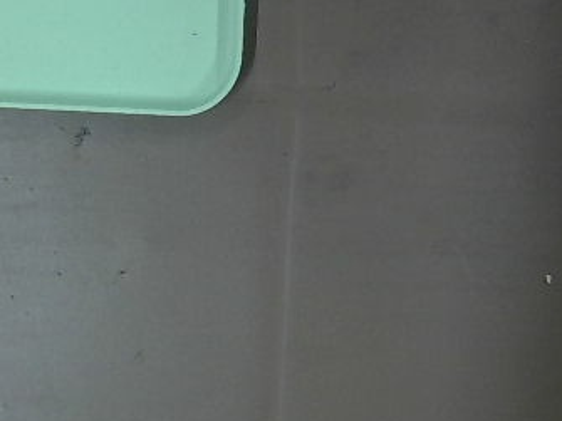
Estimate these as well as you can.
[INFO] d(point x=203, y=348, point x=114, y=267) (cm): 7.2
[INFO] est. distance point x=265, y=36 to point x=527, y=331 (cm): 23.4
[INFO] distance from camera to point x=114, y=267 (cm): 45.6
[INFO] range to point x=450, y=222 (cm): 45.9
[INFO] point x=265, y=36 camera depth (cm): 43.5
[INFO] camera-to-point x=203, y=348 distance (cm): 46.7
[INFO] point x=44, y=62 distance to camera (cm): 43.2
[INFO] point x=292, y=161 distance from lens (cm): 44.9
